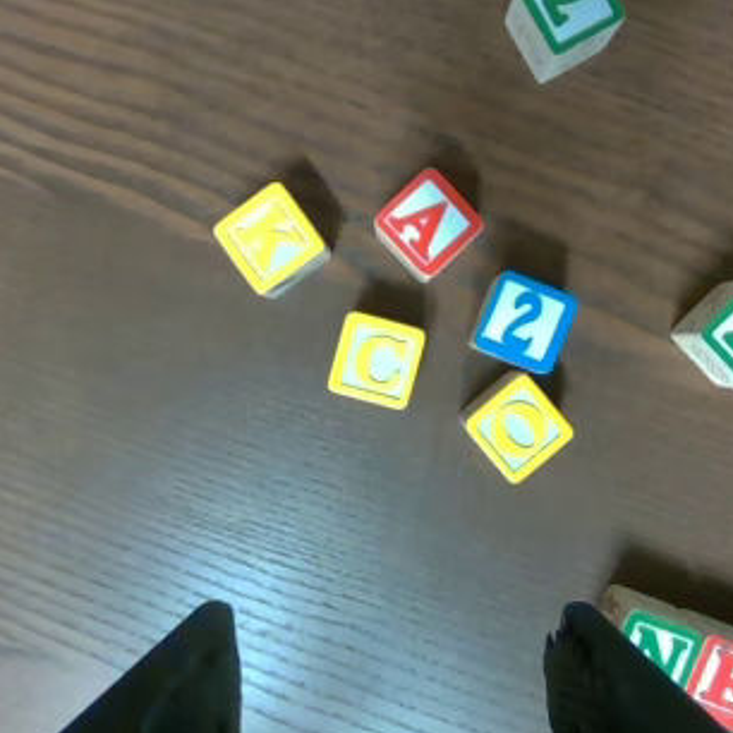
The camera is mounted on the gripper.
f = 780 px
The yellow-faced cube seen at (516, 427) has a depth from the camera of 28 centimeters.
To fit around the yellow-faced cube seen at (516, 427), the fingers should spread 3 centimeters.
